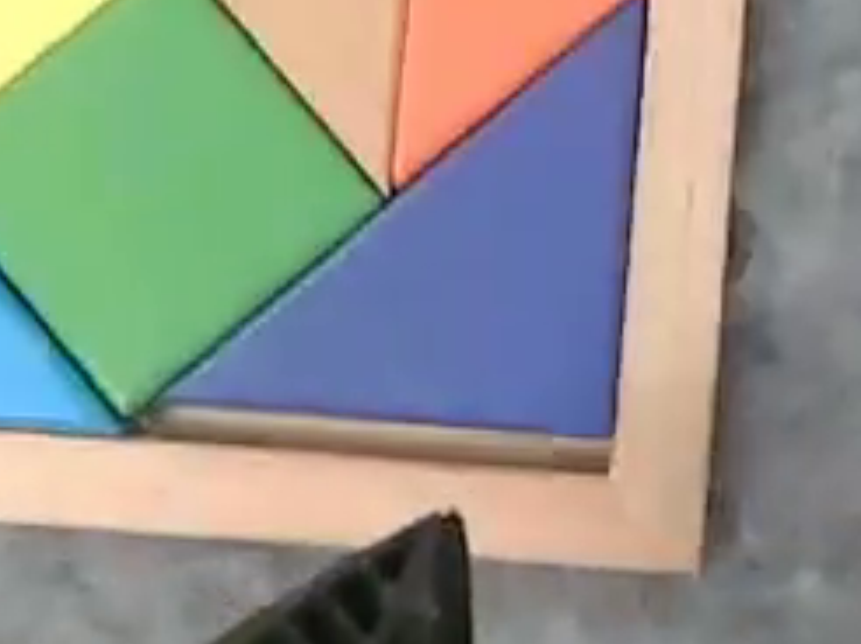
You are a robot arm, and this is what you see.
If the green square must leave the photo by the nearest side, which way does it travel, left or right?
A: right
B: left
=> B
In a horizontally mirrored copy of this shot, the mid-sized dark-blue triangle sits on which side of the green square, left or right?
A: left
B: right
=> A
